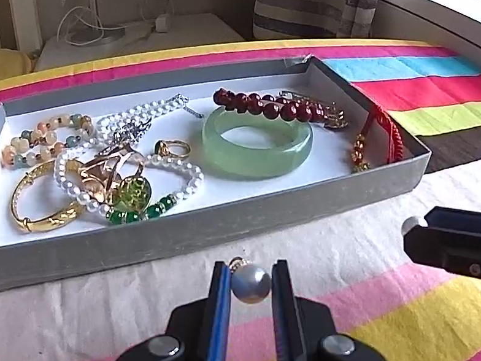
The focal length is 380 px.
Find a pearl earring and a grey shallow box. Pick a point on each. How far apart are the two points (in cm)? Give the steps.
Pearl earring: at (251, 283), depth ≈ 12.4 cm
Grey shallow box: at (154, 244), depth ≈ 18.6 cm
Gap across the image ≈ 4.9 cm
Depth gap = 18.6 - 12.4 = 6.2 cm
Straight-line distance = √(gap across the image² + depth gap²) = √(4.9² + 6.2²) = 7.9 cm
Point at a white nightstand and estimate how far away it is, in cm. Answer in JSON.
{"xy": [142, 35], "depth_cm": 91.0}
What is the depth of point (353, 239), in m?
0.22
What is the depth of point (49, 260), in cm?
16.6
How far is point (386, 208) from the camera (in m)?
0.24
